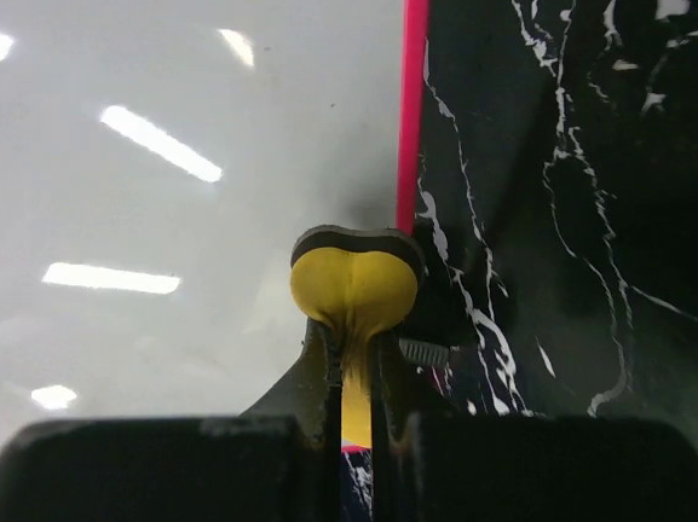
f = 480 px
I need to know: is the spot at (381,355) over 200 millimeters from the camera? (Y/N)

N

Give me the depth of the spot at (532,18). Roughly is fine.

126 millimeters

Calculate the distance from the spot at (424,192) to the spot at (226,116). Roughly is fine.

83 millimeters

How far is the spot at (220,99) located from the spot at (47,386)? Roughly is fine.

174 millimeters

